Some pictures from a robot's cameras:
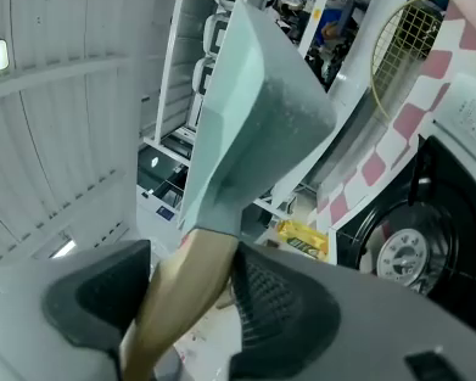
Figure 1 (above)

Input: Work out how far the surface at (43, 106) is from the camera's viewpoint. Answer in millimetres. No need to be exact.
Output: 984
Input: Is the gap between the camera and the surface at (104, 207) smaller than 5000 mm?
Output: Yes.
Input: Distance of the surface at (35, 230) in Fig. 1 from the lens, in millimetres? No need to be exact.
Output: 1557
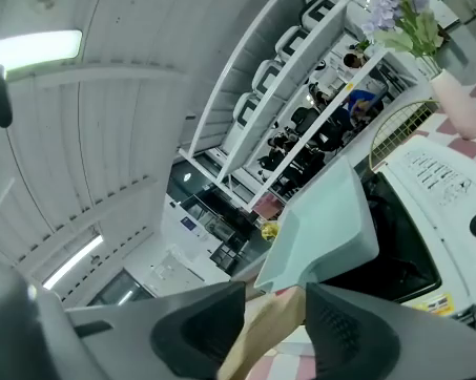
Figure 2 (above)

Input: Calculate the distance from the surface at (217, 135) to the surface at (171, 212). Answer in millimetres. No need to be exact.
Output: 3697
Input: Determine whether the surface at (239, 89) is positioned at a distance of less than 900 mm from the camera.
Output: No.
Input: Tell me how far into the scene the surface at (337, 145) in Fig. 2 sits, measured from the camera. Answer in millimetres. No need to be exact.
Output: 2141
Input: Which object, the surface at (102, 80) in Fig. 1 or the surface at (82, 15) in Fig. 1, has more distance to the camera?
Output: surface at (102, 80) in Fig. 1
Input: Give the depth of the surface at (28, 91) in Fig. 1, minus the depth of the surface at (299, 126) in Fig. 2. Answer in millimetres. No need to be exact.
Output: -1508
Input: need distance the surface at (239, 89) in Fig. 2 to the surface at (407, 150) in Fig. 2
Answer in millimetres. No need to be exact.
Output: 1684
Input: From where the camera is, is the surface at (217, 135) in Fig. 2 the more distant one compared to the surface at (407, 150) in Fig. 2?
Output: Yes.
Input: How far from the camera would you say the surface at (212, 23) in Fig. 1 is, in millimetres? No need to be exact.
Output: 926
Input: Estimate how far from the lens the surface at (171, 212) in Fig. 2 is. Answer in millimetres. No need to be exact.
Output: 4891
